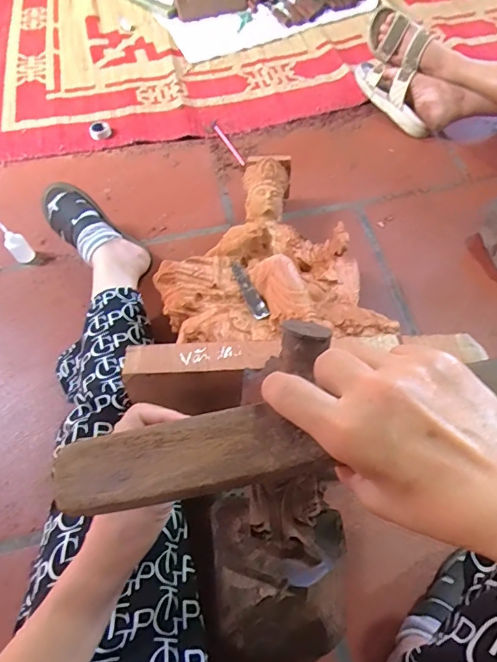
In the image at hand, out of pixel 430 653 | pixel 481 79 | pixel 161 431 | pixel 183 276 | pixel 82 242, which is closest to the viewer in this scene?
pixel 161 431

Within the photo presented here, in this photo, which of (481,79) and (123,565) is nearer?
(123,565)

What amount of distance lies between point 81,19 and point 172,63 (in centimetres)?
41.4

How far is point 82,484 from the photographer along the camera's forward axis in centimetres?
24.3

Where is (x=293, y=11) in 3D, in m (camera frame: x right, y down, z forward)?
(0.133, -0.938, 1.289)

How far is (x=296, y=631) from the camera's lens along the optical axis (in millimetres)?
462

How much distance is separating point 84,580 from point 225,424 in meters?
0.173

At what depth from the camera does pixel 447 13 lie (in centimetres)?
125.5

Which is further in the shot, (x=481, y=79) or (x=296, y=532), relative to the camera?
(x=481, y=79)

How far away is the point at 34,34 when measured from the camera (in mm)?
1303

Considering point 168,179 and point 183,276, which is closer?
point 183,276

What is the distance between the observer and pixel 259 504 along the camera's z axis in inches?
18.37

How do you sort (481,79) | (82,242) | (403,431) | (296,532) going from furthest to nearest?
(481,79) > (82,242) > (296,532) > (403,431)

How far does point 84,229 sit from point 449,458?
0.744 meters

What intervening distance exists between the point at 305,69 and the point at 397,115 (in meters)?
0.318

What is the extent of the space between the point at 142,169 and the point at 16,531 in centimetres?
75.6

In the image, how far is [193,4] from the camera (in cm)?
129.5

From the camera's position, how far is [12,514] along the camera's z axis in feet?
2.119

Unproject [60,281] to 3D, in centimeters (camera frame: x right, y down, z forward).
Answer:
(-37.7, -9.8, 87.9)

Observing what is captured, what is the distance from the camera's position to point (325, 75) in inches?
44.57

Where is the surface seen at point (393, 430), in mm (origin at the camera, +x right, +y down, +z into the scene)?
(63, 43, 191)

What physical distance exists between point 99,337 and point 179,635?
1.322 ft

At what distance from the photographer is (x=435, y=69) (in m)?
0.949
